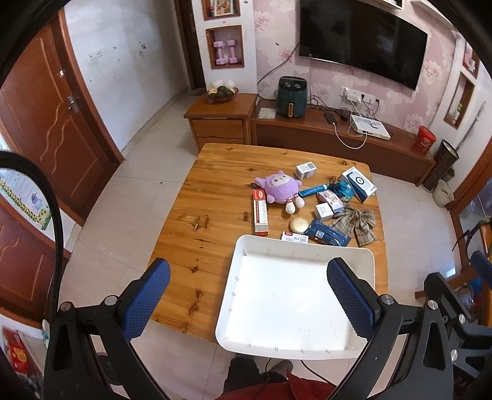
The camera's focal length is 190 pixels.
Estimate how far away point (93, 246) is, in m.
1.11
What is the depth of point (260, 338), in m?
0.34
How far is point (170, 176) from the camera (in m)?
1.46
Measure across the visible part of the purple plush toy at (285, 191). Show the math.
Actual size ≈ 15.4 cm
Edge pixels: (258, 177), (304, 202)
Size in the image = √((304 - 258)² + (202 - 177)²) = 52 px
